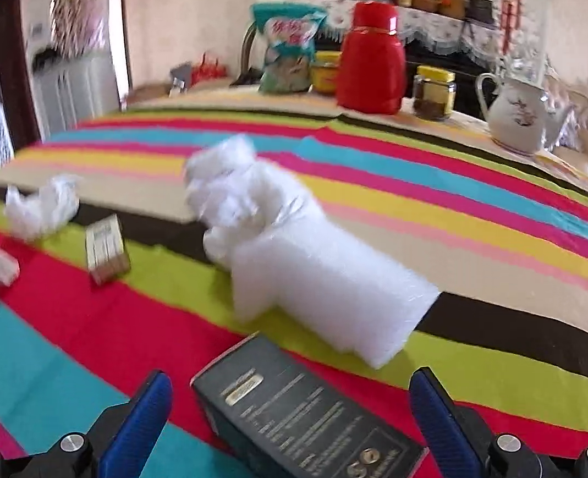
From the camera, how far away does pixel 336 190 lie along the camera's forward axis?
1.092 feet

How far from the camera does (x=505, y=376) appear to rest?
156 millimetres

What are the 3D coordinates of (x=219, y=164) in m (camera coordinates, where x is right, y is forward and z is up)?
(-0.031, 0.138, 0.032)

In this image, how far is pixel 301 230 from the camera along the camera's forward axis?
0.581 feet

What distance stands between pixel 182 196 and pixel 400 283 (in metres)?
0.24

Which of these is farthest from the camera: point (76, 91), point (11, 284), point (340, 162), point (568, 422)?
point (76, 91)

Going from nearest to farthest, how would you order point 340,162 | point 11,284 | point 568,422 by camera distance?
point 568,422 < point 11,284 < point 340,162

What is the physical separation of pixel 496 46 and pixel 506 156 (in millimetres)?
2192

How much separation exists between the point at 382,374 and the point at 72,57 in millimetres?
3745

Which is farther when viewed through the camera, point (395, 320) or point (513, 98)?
point (513, 98)

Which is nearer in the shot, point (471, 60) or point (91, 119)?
point (91, 119)

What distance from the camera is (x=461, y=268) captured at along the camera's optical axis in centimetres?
23.8

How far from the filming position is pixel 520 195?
36.2cm

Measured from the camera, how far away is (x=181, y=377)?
0.522 feet

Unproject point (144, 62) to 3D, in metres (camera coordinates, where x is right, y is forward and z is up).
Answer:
(-1.848, 3.596, 2.296)

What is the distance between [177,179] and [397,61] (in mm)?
475

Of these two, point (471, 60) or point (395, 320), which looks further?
point (471, 60)

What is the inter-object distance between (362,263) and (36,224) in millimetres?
292

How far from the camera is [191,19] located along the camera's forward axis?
3.28 metres

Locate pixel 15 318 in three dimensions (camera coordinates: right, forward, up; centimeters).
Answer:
(-20.8, 18.5, -5.0)

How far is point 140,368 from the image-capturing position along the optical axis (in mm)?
162

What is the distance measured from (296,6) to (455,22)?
6.348ft

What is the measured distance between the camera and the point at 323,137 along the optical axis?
47.1 centimetres
